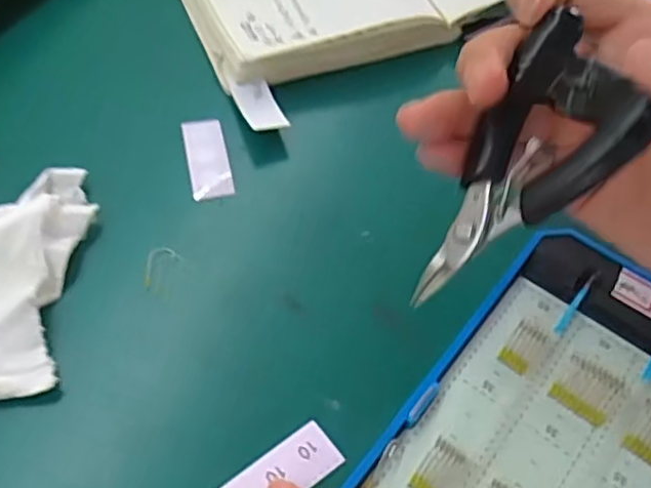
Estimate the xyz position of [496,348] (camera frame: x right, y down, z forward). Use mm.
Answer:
(65, 40, 258)

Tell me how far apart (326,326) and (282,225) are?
0.054m

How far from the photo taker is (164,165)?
0.312 metres

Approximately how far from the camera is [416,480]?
0.227m

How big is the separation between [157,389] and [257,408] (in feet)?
0.125

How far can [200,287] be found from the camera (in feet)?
0.879

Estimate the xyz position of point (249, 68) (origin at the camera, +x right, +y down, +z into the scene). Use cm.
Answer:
(-3.7, -8.6, 32.4)

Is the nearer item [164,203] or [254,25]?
[164,203]

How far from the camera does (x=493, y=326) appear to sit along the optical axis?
0.264m

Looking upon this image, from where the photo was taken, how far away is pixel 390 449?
0.234m

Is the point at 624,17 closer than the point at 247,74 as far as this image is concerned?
Yes

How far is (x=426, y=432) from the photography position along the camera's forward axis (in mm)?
239

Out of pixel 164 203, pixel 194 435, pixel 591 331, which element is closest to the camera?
pixel 194 435

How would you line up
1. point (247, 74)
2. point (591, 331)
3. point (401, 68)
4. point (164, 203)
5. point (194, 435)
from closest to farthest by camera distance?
point (194, 435) < point (591, 331) < point (164, 203) < point (247, 74) < point (401, 68)

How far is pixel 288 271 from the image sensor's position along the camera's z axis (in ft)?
0.912

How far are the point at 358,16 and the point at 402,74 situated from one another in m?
0.040

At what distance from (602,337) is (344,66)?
0.596ft

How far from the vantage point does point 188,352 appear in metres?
0.253

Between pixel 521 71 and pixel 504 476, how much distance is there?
13.4 cm

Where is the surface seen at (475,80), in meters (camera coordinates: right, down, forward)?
(0.042, -0.046, 0.187)

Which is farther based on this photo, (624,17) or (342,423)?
(342,423)

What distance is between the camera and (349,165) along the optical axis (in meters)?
0.325

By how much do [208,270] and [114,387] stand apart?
5.9 cm
